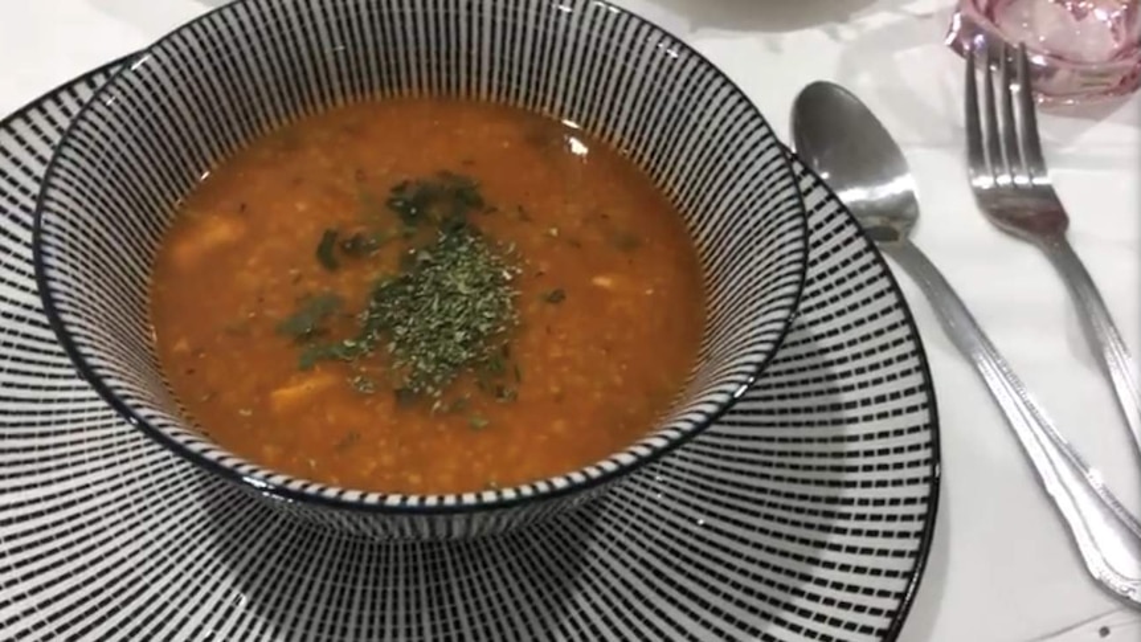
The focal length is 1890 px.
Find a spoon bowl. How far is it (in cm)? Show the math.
Location: (855, 159)
Edge pixels: (805, 88), (908, 234)
Apparent size = √((908 − 805)² + (234 − 88)²) = 179 px
Real size ≈ 5.1 cm
Depth = focal length × real size / apparent size = 1890 × 5.1 / 179 = 53.8 cm
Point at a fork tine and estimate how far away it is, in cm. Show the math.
Location: (1007, 121)
Edge pixels: (1002, 44), (1013, 182)
Apparent size = √((1013 − 1002)² + (182 − 44)²) = 138 px
Real size ≈ 3.9 cm
Depth = focal length × real size / apparent size = 1890 × 3.9 / 138 = 53.4 cm
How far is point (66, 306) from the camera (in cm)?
40.9
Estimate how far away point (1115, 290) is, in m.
0.517
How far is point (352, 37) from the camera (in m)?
0.490
